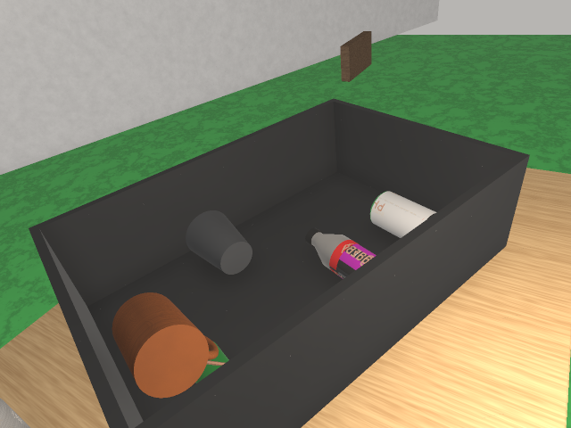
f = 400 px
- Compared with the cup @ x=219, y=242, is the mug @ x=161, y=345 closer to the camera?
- Yes.
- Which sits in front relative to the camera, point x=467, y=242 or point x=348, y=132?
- Point x=467, y=242.
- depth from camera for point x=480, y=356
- 50.9 cm.
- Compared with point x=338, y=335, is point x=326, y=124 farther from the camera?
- Yes.
